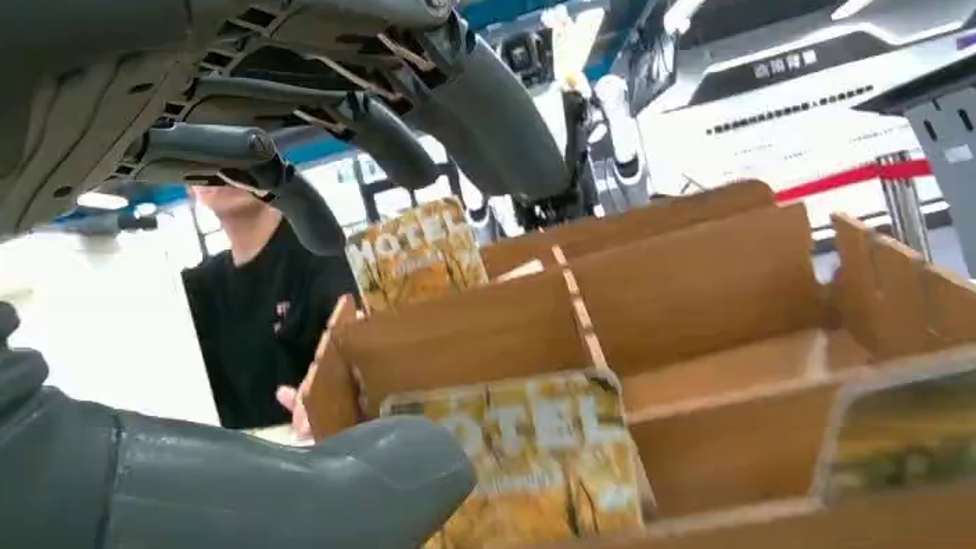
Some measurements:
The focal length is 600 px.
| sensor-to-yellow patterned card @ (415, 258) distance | 261 mm |
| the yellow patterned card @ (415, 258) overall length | 54 mm |
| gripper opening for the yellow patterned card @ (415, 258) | 38 mm |
